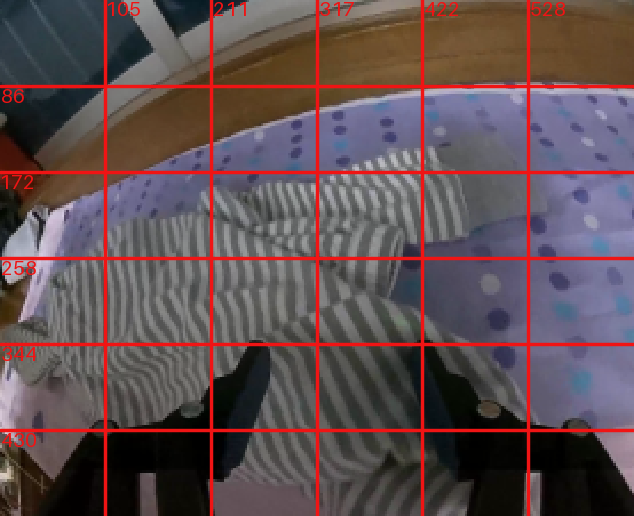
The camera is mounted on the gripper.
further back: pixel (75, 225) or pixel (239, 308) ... pixel (75, 225)
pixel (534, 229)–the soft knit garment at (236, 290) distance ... 17.6 centimetres
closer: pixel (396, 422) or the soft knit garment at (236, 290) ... pixel (396, 422)
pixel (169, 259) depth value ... 19.6 centimetres
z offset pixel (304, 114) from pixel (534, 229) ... 13.9 centimetres
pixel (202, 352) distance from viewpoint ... 16.6 centimetres
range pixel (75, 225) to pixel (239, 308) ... 42.9 centimetres
